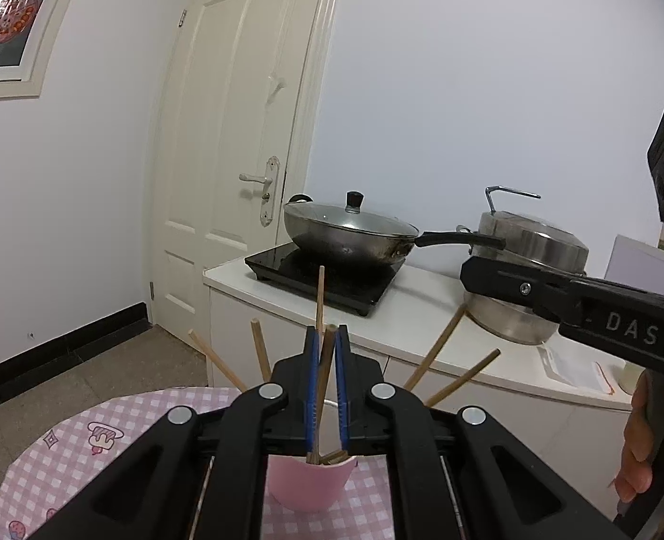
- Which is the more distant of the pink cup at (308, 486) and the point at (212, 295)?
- the point at (212, 295)
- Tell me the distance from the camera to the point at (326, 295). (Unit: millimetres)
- 521 mm
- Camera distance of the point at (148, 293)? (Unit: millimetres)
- 1491 mm
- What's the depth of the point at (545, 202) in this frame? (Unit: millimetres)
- 683 mm
